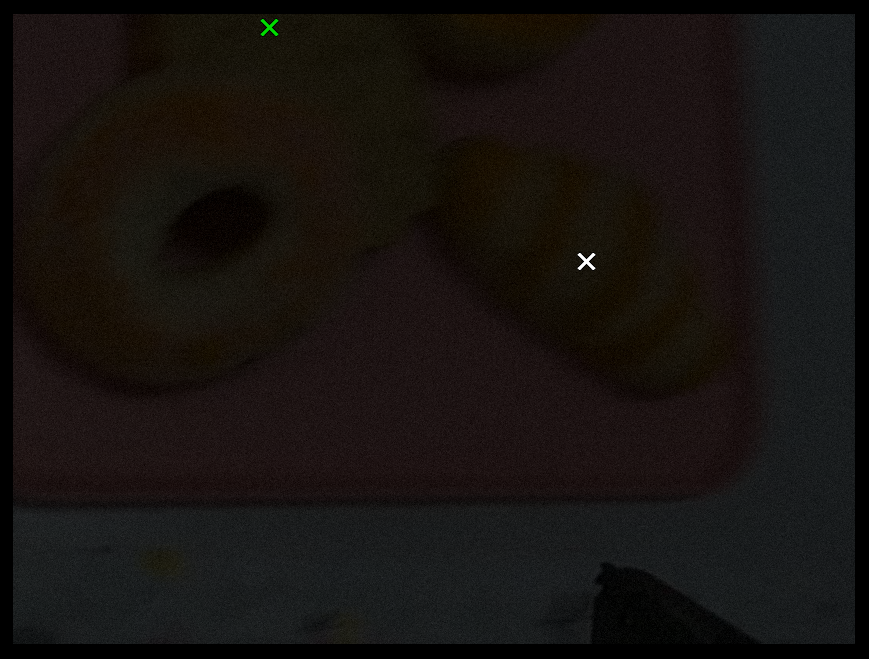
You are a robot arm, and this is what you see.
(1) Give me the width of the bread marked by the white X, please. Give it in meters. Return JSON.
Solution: {"answer_m": 0.060}
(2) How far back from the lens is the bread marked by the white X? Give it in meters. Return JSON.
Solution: {"answer_m": 0.401}
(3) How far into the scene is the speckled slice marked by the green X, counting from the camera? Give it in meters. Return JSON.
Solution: {"answer_m": 0.371}
